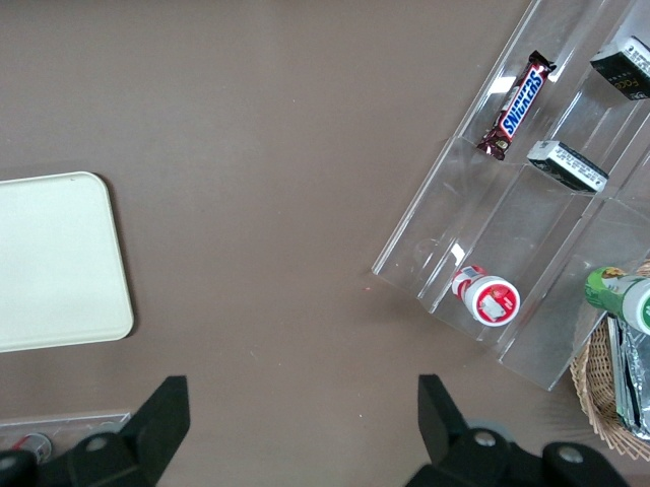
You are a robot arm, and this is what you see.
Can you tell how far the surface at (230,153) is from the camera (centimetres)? about 60.0 centimetres
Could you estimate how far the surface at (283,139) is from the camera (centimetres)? about 59.7 centimetres
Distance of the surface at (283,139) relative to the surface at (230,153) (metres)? about 0.083 metres
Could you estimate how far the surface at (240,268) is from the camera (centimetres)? about 62.4 centimetres
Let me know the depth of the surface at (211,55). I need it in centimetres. about 58.2 centimetres
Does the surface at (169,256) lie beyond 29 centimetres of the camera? yep
